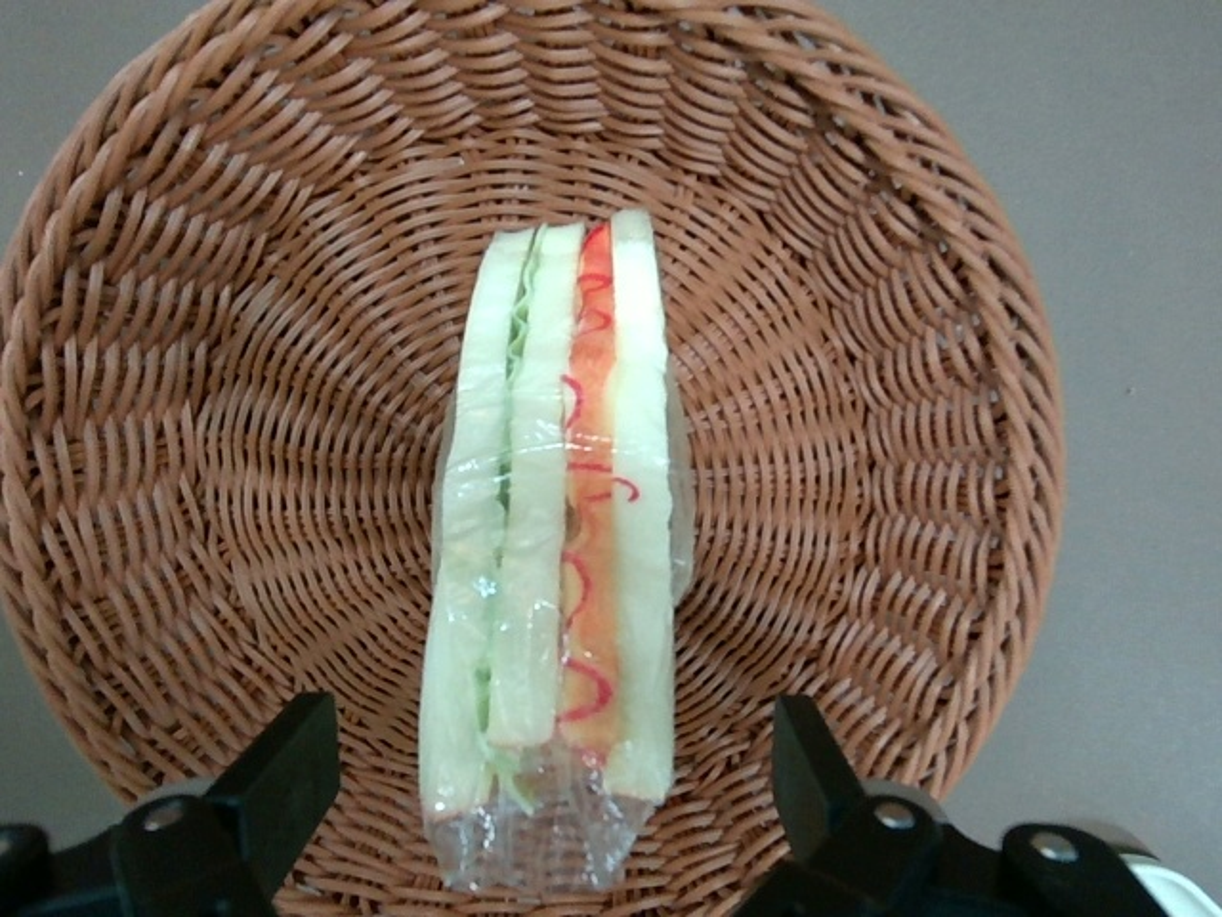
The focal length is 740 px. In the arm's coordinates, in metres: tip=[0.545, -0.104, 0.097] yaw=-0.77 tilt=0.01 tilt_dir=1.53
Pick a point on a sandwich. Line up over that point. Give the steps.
Sandwich: at (554, 554)
Spot straight below the gripper: (561, 705)
Offset right in the image ≈ -0.001 m
Offset up in the image ≈ 0.038 m
Image right, in the arm's axes = (cos(yaw), sin(yaw)) = (cos(-0.77), sin(-0.77)) = (0.718, -0.696)
Image up, in the arm's axes = (-sin(yaw), cos(yaw)) = (0.696, 0.718)
Move = offset right * image right + offset up * image up = -0.001 * (0.718, -0.696) + 0.038 * (0.696, 0.718) = (0.026, 0.028) m
Goal = tip + move = (0.545, -0.104) + (0.026, 0.028) = (0.571, -0.076) m
Length of the move = sqrt(0.026^2 + 0.028^2) = 0.038 m
Lined up to begin with (within 0.02 m)? 0.038 >= 0.02, so no
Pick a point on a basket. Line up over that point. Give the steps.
Basket: at (210, 344)
Spot straight below the gripper: (561, 705)
Offset right in the image ≈ -0.116 m
Offset up in the image ≈ 0.080 m
Image right, in the arm's axes = (cos(yaw), sin(yaw)) = (cos(-0.77), sin(-0.77)) = (0.718, -0.696)
Image up, in the arm's axes = (-sin(yaw), cos(yaw)) = (0.696, 0.718)
Move = offset right * image right + offset up * image up = -0.116 * (0.718, -0.696) + 0.080 * (0.696, 0.718) = (-0.028, 0.138) m
Goal = tip + move = (0.545, -0.104) + (-0.028, 0.138) = (0.517, 0.034) m
Length of the move = sqrt((-0.028)^2 + 0.138^2) = 0.141 m
Lined up to begin with (within 0.02 m)? 0.141 >= 0.02, so no
